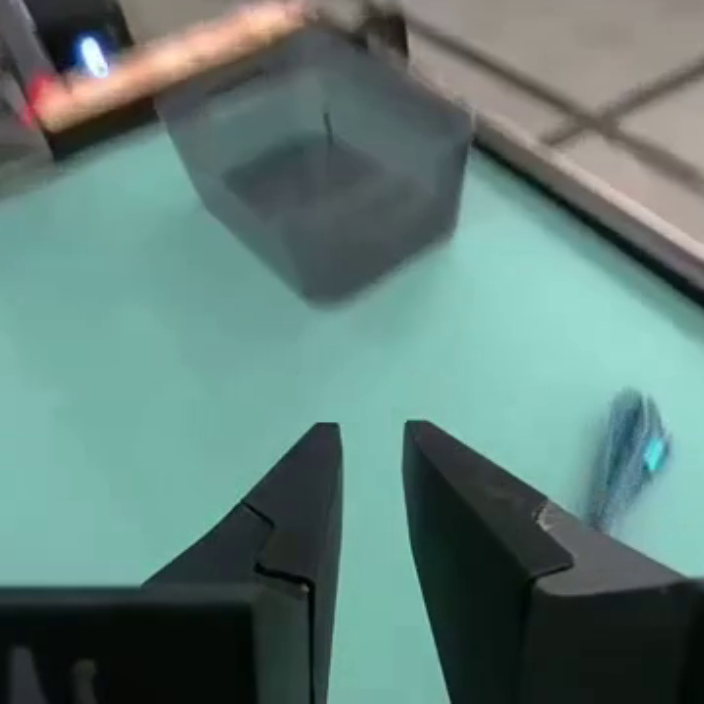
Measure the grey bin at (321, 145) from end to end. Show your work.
Actual size ≈ 16.8 cm
Opposite edges: (215, 216), (439, 97)
Size in pixels = √((439 − 215)² + (216 − 97)²) = 254 px
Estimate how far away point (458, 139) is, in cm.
36.5
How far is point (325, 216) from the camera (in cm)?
34.2
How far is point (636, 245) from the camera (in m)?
0.387
